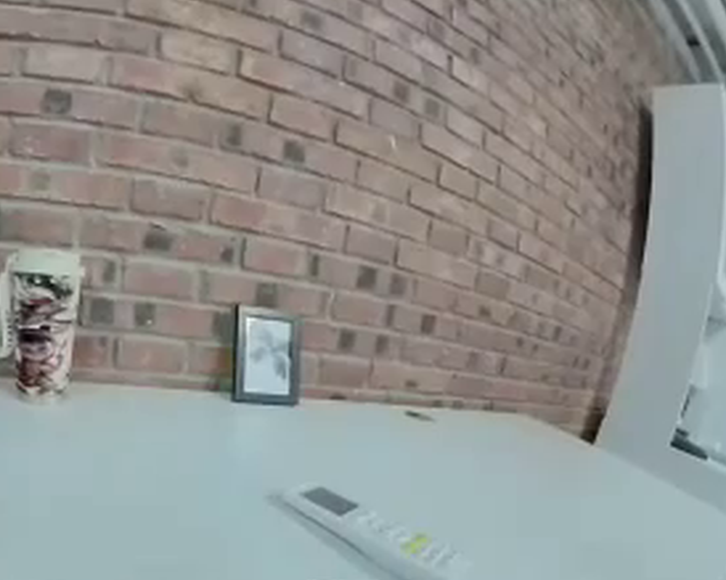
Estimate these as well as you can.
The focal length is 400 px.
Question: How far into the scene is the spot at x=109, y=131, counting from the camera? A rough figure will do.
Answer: 0.49 m.

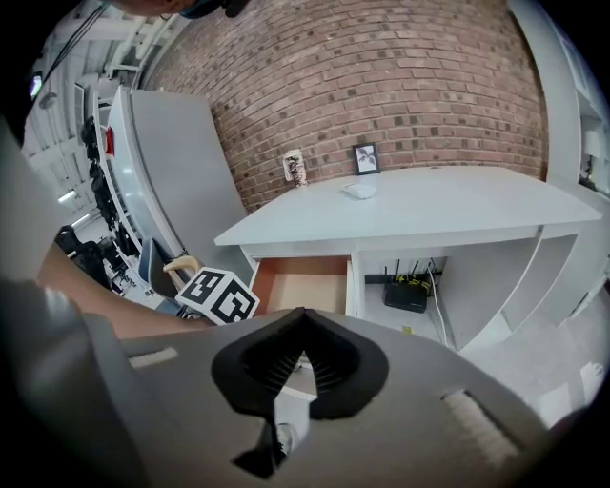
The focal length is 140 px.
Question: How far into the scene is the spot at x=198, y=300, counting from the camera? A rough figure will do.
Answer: 0.14 m.

